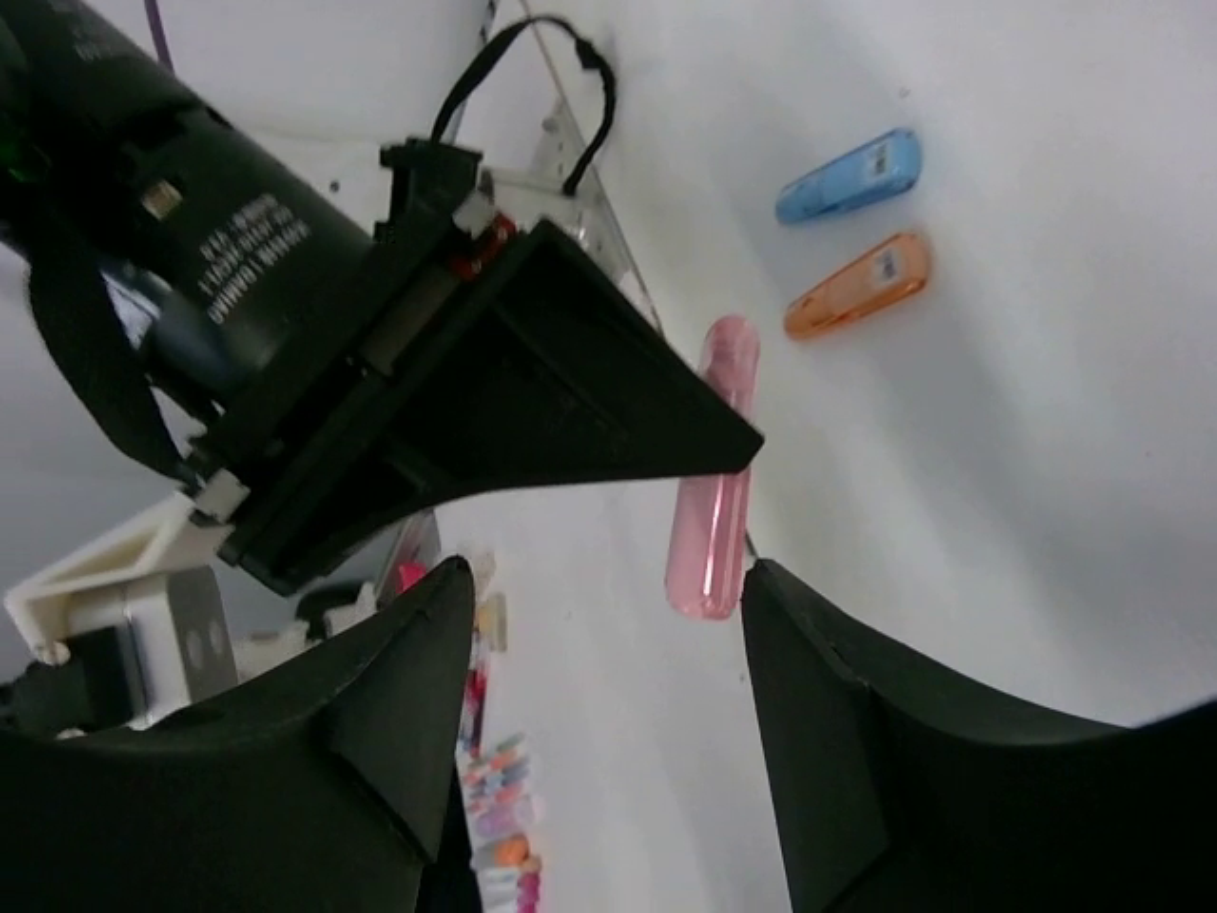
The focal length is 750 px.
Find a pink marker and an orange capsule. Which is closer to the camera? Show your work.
Pink marker: pixel (704, 581), depth ≈ 20.0 cm
Orange capsule: pixel (888, 274), depth ≈ 32.7 cm
Depths: 20.0 < 32.7
Closer: pink marker
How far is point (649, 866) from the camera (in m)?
0.52
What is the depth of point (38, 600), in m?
0.16
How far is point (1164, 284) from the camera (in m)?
0.24
